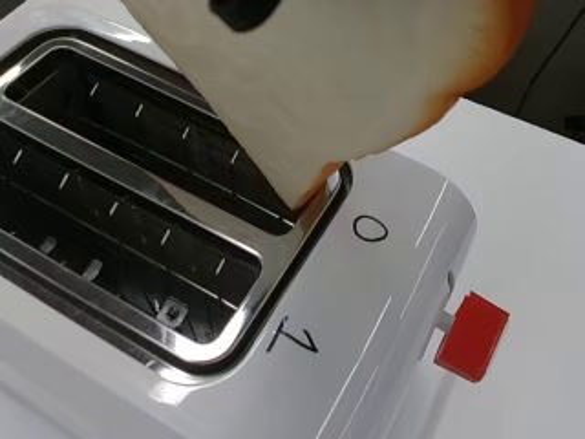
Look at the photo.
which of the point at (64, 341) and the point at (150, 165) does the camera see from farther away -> point at (150, 165)
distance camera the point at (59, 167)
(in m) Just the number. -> 0.229
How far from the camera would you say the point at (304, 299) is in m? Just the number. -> 0.187
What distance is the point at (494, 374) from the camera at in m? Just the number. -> 0.387
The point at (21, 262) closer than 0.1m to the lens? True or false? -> false
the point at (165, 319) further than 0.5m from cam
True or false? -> false
